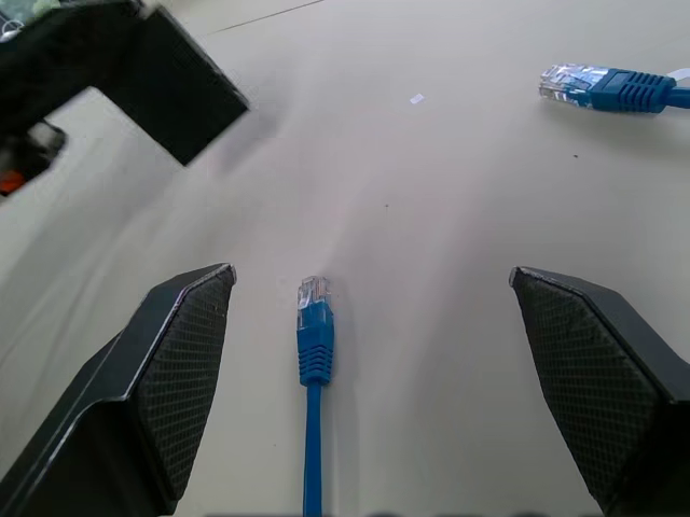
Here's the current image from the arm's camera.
The distance from the camera to pixel (171, 497) comes out to 2.6 inches.
From pixel (547, 388) to pixel (381, 303) it is 3.1 inches.
The image puts pixel (381, 452) at a depth of 5.1 inches.
The camera is separated from pixel (547, 388) by 3.4 inches.
Checking pixel (381, 303) against pixel (154, 133), the farther from the camera turns out to be pixel (154, 133).
